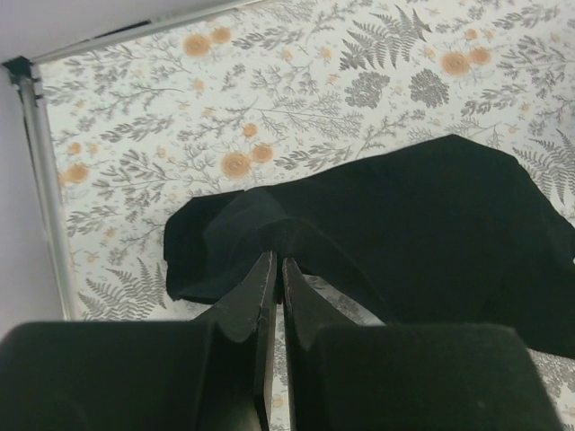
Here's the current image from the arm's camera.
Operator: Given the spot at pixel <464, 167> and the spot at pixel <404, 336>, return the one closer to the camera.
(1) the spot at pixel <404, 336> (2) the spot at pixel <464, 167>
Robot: 1
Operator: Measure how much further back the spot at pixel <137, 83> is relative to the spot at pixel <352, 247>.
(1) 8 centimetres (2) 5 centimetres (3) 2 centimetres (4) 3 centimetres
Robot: 1
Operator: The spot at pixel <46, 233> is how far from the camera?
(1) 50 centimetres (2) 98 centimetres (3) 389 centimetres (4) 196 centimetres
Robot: 1
